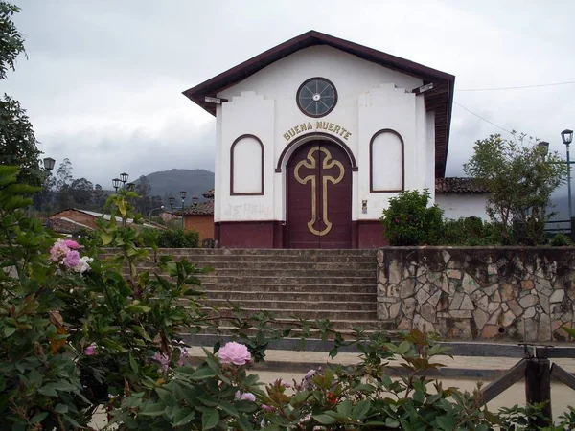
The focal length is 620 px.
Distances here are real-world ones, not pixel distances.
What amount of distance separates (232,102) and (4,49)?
6.54 metres

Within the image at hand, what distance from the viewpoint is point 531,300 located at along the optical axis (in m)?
11.5

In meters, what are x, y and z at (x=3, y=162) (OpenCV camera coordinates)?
(-6.91, -1.29, 15.17)

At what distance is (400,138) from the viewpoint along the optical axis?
1752 centimetres

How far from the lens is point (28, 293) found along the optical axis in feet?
8.18

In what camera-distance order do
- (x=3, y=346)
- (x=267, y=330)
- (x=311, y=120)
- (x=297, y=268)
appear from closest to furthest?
(x=3, y=346) → (x=267, y=330) → (x=297, y=268) → (x=311, y=120)

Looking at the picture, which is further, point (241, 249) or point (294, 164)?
point (294, 164)

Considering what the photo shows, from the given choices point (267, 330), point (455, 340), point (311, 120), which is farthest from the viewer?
point (311, 120)

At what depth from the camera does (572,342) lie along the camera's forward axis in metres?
11.1

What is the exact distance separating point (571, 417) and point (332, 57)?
54.0 feet

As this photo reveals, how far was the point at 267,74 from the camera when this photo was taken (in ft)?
61.2

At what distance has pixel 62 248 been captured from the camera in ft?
9.18

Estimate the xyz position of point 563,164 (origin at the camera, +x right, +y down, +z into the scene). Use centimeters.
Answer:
(551, -102, 1243)

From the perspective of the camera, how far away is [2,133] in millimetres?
15047

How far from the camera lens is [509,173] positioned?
12305mm

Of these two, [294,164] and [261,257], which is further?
[294,164]

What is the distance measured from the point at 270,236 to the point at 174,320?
15106mm

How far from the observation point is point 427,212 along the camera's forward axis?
12.9 meters

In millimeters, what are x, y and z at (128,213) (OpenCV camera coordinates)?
(-816, -12, 3209)

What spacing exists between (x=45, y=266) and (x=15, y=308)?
0.88 feet

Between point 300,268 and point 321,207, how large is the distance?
446 centimetres

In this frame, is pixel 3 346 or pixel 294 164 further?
pixel 294 164

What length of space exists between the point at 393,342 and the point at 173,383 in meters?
1.48
